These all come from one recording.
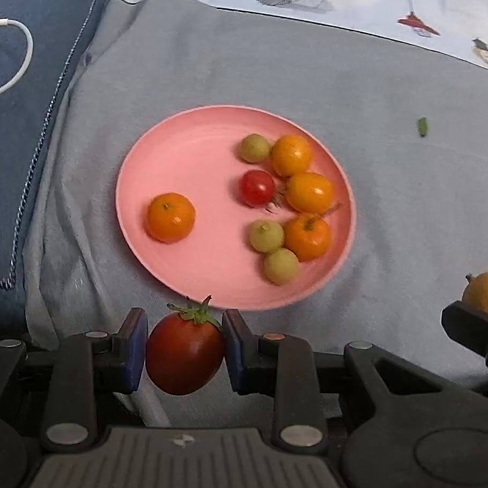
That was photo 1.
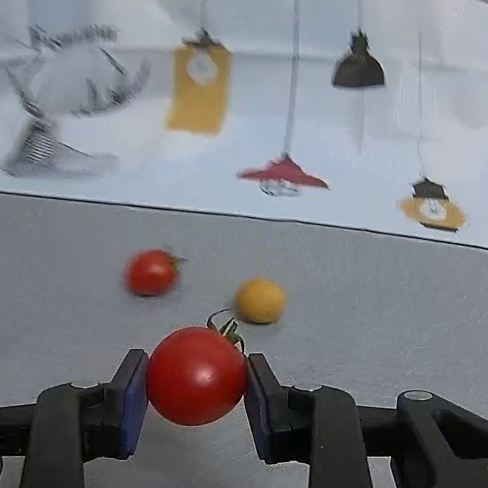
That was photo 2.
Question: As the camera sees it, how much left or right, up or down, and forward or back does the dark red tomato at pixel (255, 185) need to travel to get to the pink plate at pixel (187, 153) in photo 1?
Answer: 56 mm to the left; 32 mm up; 34 mm forward

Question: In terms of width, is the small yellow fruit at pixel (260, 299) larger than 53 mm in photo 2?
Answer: No

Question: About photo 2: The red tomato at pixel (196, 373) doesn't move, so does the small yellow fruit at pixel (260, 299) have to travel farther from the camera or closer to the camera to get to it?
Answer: Closer

